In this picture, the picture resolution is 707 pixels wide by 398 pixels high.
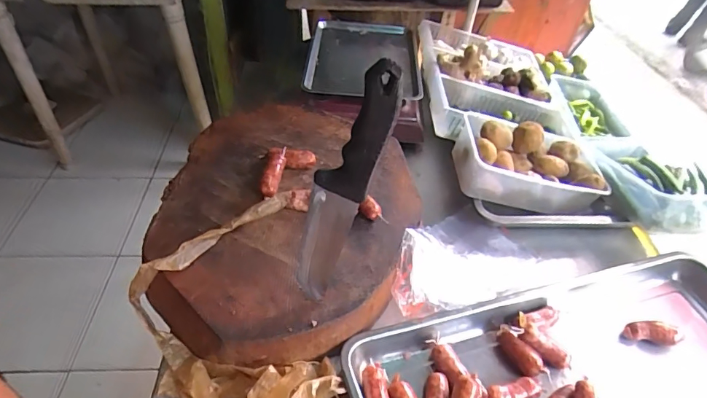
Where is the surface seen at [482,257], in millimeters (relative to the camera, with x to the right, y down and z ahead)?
(216, 99, 746)

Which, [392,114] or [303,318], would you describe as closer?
[392,114]

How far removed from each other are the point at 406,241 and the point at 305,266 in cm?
16.6

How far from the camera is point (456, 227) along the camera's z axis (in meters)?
0.769

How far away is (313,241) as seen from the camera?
1.546 ft

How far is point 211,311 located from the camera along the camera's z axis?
0.519m

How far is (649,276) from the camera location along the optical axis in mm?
685

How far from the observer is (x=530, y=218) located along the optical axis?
73.3 cm

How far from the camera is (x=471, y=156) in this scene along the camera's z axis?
71.9 cm

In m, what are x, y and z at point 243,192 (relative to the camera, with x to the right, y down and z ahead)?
(-0.167, -0.009, 0.671)

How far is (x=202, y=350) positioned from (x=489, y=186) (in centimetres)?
49.3

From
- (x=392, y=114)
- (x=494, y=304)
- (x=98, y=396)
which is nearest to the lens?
(x=392, y=114)

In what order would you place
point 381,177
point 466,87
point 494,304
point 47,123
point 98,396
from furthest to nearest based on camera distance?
point 47,123
point 98,396
point 466,87
point 381,177
point 494,304

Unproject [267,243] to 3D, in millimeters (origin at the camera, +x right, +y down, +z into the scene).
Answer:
(-118, 60, 605)

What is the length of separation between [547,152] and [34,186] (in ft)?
6.209

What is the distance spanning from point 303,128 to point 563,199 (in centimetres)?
46.3

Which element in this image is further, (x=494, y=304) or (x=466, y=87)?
(x=466, y=87)

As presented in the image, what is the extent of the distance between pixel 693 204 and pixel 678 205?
0.025 metres

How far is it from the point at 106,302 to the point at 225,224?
99.2 centimetres

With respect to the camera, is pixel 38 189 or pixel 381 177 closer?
pixel 381 177

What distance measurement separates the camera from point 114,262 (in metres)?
1.438

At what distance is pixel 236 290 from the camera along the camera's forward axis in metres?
0.546

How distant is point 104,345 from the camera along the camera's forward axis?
1.264 metres
